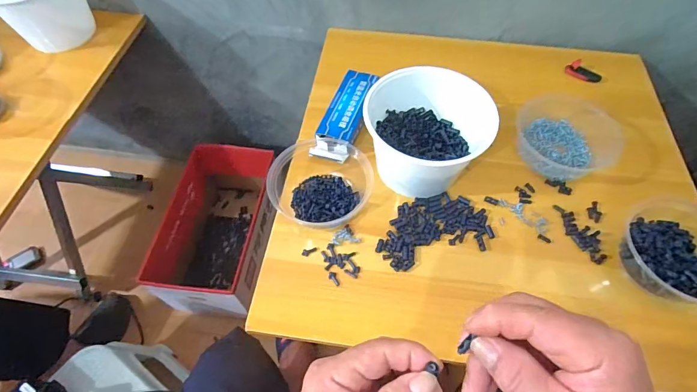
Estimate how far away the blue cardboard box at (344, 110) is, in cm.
60.4
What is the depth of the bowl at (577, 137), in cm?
56.0
